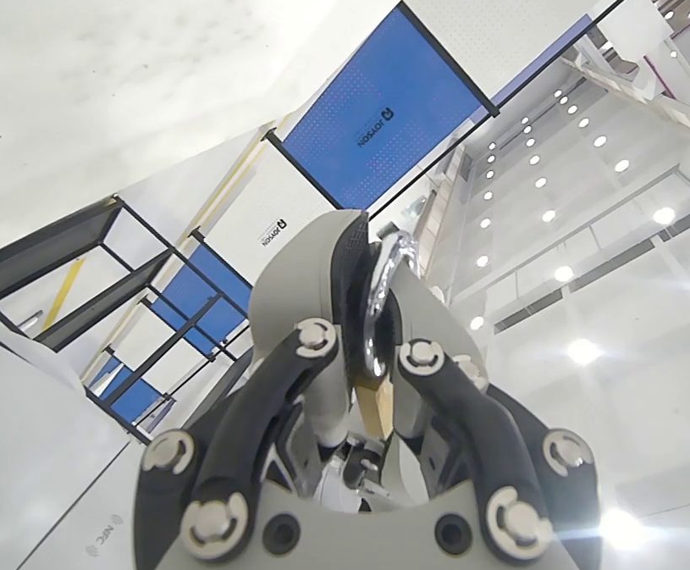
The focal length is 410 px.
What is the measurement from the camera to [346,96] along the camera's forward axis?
3.165 m

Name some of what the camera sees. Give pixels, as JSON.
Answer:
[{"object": "lock", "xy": [377, 315]}]

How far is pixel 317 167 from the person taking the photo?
3612mm

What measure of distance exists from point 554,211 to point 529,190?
3.667ft

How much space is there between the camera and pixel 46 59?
15.2cm

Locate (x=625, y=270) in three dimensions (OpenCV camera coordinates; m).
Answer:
(6.420, -0.305, 8.701)

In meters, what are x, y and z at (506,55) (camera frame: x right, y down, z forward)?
(1.128, -1.606, 2.622)

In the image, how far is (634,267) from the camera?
8.594m

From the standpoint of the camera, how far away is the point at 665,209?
28.273ft

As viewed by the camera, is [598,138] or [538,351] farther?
[598,138]

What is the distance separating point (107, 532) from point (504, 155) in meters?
13.794

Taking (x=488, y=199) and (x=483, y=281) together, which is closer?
(x=483, y=281)

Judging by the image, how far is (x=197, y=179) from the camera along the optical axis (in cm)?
317.9

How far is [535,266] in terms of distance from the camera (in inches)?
397.57

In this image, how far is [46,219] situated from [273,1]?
21.6 centimetres

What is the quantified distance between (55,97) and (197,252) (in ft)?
15.766

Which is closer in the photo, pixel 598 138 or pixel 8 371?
pixel 8 371

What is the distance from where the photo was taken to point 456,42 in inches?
106.17
